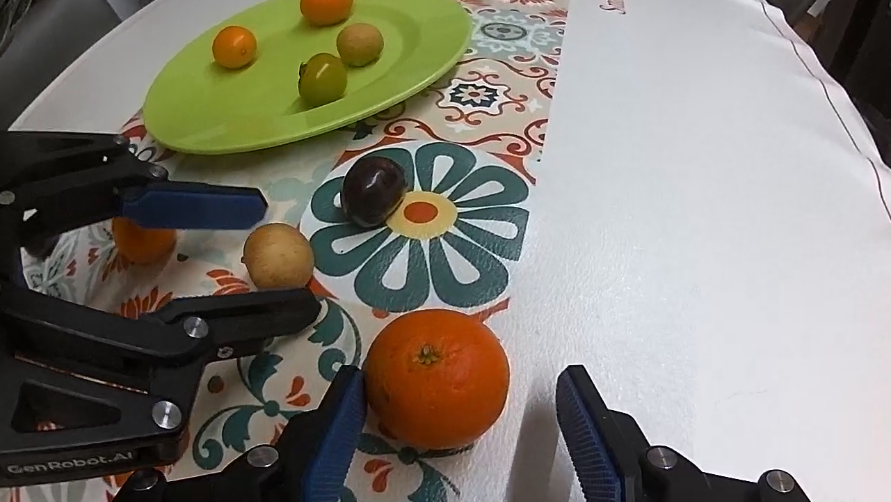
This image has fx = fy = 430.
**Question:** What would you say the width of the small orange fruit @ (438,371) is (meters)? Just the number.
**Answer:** 0.039

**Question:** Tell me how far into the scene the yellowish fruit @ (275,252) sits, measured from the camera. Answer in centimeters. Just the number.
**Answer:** 13.8

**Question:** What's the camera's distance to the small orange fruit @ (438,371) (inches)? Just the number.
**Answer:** 4.2

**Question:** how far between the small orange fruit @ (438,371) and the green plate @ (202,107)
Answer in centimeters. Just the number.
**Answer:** 22.9

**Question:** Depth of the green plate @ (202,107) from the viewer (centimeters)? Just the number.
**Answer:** 22.0

